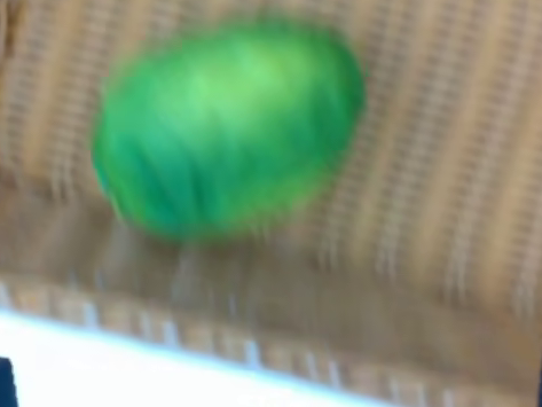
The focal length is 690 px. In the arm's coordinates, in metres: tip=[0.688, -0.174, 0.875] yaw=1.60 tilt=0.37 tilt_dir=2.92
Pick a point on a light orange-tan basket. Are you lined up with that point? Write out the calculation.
Light orange-tan basket: pixel (461, 102)
Going straight down, the gripper lands at: (241, 305)
Gap right in the picture ≈ 0.085 m
Gap up in the picture ≈ 0.066 m
Picture right, in the arm's axes = (cos(yaw), sin(yaw)) = (cos(1.60), sin(1.60)) = (-0.029, 1.000)
Picture up, in the arm's axes = (-sin(yaw), cos(yaw)) = (-1.000, -0.029)
Move = gap right · picture right + gap up · picture up = 0.085 · (-0.029, 1.000) + 0.066 · (-1.000, -0.029) = (-0.068, 0.083) m
Target = tip + move = (0.688, -0.174) + (-0.068, 0.083) = (0.620, -0.091) m
Length of the move = √((-0.068)² + 0.083²) = 0.107 m
Lined up (within 0.02 m)? 0.107 ≥ 0.02, so no
